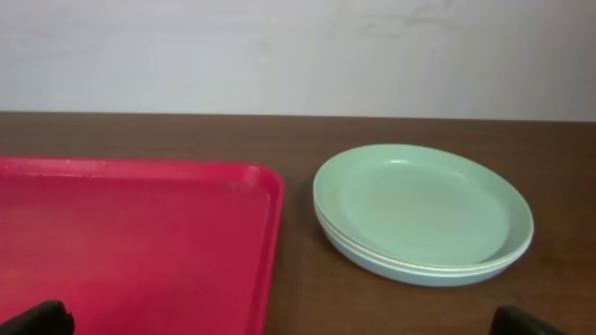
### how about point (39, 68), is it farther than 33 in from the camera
No.

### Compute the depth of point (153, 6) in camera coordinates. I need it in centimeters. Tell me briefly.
The distance from the camera to point (153, 6) is 56.0 cm.

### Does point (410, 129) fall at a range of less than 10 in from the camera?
No.

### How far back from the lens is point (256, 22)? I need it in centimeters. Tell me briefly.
Measured from the camera, point (256, 22) is 56.3 cm away.

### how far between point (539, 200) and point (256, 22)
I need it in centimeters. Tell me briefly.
The actual distance between point (539, 200) and point (256, 22) is close to 38.5 cm.

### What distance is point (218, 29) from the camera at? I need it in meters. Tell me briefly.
Point (218, 29) has a depth from the camera of 0.570 m.

